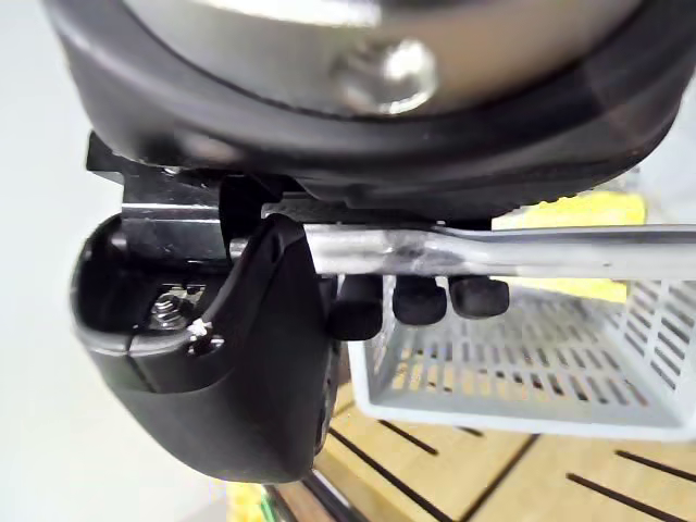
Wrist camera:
Tell me the distance from the viewpoint to the spot at pixel column 332, row 214. Reply in plain English. Seen from the camera, the spot at pixel column 332, row 214 lies at a depth of 9.5 centimetres.
how far away is the spot at pixel column 169, row 448 from the camera in this shot
Reply in plain English. The range from the camera to the spot at pixel column 169, row 448 is 6.0 centimetres.
Can you estimate how far the spot at pixel column 459, row 248 is from the spot at pixel column 389, row 472? Reply in plain English. The distance from the spot at pixel column 389, row 472 to the spot at pixel column 459, row 248 is 45.6 centimetres.
From the camera's point of view, which is nearer: the spot at pixel column 459, row 248 or the spot at pixel column 389, row 472? Reply in plain English. Looking at the spot at pixel column 459, row 248 and the spot at pixel column 389, row 472, what sits nearer the lens is the spot at pixel column 459, row 248.
Please report the distance between the lens and the spot at pixel column 629, row 386. Reply in plain English. From the lens, the spot at pixel column 629, row 386 is about 24.4 centimetres away.
